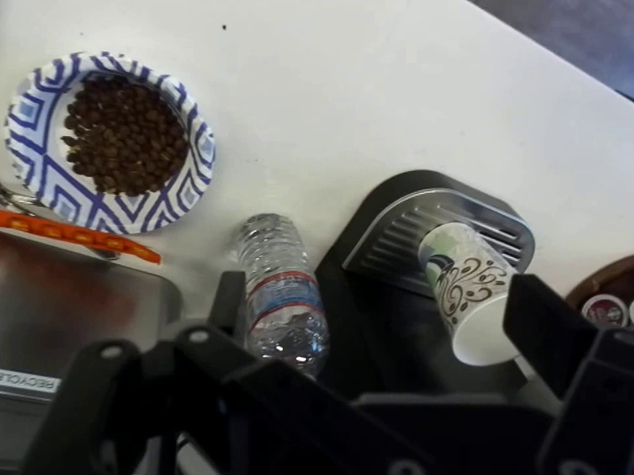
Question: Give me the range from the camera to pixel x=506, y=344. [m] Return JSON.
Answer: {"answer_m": 0.412}

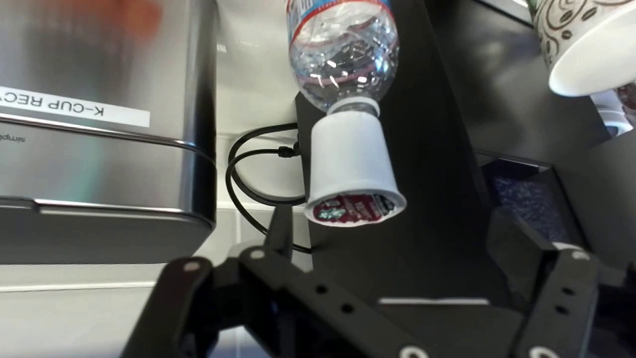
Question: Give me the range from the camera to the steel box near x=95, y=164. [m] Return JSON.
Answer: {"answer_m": 0.206}

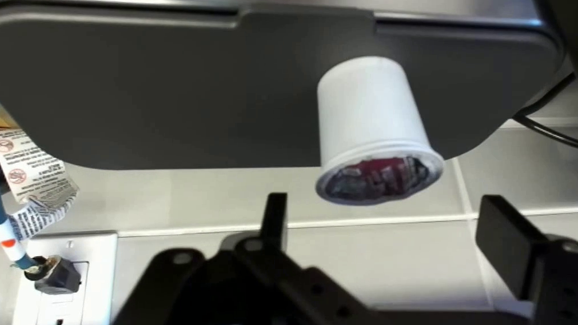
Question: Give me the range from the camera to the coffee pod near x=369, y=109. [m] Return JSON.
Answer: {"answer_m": 0.147}

